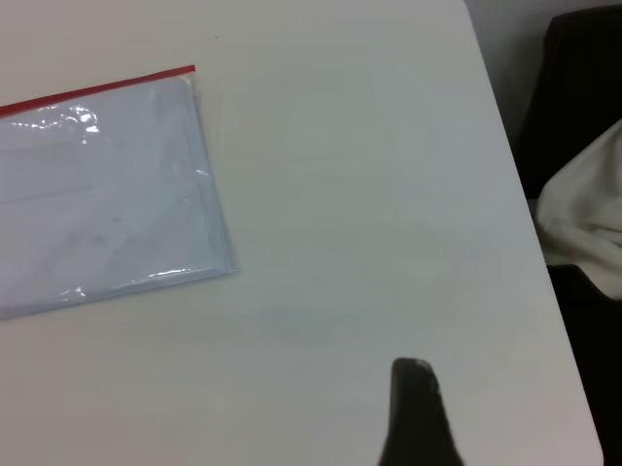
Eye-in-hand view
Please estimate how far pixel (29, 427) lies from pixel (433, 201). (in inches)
15.5 in
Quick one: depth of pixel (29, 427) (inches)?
17.4 in
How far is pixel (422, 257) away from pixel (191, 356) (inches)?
8.7 in
